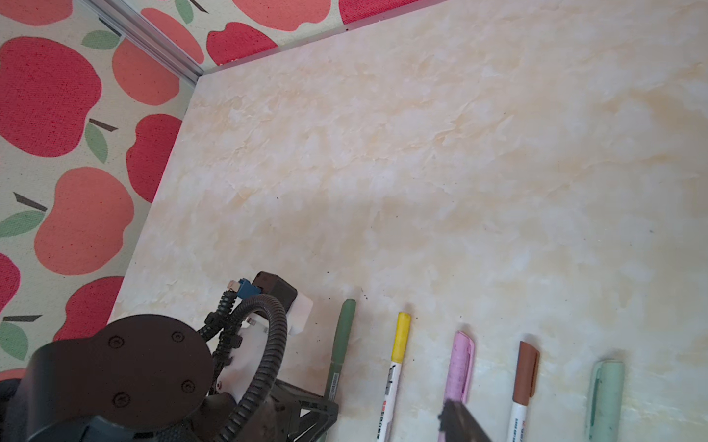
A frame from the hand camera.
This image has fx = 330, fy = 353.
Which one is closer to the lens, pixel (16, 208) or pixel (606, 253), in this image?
pixel (606, 253)
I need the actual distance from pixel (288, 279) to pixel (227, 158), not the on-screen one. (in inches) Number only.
10.5
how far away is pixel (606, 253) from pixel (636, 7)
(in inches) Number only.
8.6
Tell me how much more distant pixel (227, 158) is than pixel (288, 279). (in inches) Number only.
6.2
